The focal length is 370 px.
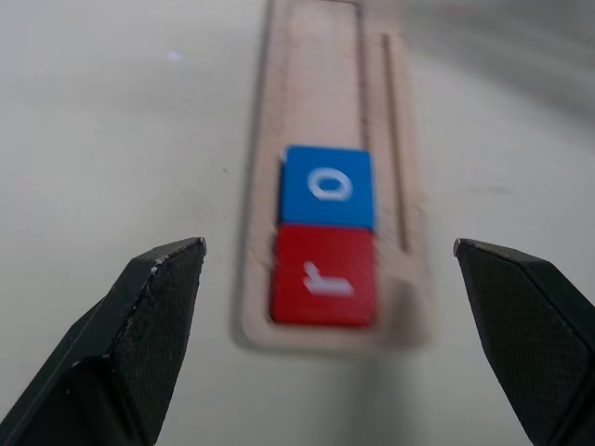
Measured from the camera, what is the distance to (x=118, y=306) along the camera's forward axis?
6.4 centimetres

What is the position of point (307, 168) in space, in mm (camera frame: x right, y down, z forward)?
(3, -19, 126)

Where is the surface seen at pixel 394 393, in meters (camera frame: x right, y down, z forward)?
(0.027, 0.048, 0.102)

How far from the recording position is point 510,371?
0.076 m

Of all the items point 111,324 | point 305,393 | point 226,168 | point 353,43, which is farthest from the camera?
point 353,43

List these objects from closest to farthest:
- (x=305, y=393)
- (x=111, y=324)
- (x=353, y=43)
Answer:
1. (x=111, y=324)
2. (x=305, y=393)
3. (x=353, y=43)

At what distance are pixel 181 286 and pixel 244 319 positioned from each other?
2.8 centimetres

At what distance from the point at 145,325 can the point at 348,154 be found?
0.089m

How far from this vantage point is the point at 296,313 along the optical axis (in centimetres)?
10.7

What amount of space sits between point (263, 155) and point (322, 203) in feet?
0.098

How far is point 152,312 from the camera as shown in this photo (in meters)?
0.069

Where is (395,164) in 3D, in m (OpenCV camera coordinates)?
(0.036, -0.022, 0.135)

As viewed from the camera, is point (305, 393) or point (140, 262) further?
point (305, 393)

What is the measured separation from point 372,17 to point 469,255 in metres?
0.128

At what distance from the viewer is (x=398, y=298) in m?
0.114

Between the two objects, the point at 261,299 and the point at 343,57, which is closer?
the point at 261,299

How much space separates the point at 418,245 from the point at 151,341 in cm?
8.8

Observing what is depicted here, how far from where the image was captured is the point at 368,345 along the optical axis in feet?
0.352

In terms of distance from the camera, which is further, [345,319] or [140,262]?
[345,319]

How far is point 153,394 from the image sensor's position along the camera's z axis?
2.70 inches

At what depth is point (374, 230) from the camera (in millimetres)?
120

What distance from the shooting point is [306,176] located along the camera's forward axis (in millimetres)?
125
